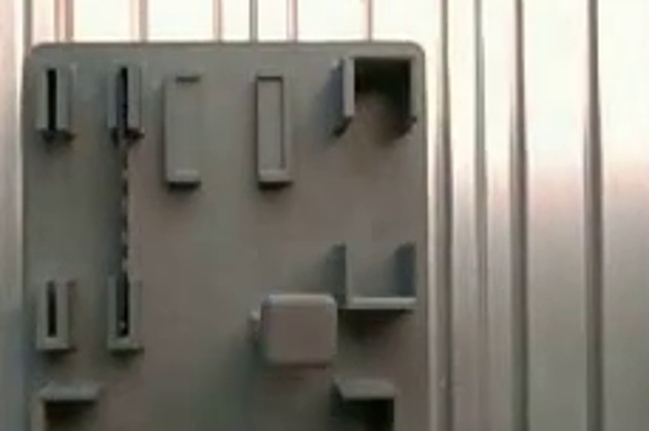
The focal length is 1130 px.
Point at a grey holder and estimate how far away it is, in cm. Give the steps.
Pixel: (225, 194)
Endpoints: (27, 254), (427, 248)
Size in pixels = sqrt((427 - 27)**2 + (254 - 248)**2) = 400 px
Actual size ~ 20.4 cm
Distance = focal length * actual size / size in pixels = 1130 * 20.4 / 400 = 57.6 cm
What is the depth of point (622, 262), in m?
0.590
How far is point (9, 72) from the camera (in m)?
0.590
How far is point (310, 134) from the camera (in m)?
0.580
